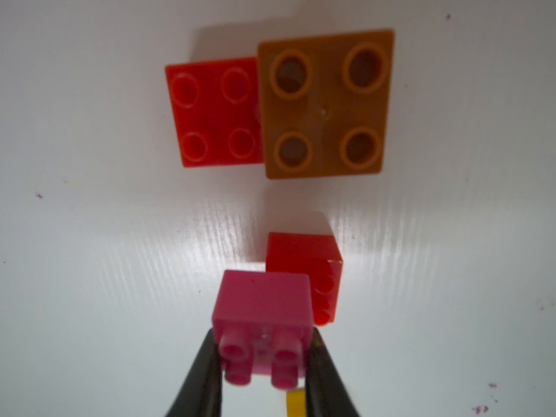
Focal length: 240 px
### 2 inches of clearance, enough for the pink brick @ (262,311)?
yes

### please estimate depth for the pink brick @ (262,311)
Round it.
approximately 8 centimetres

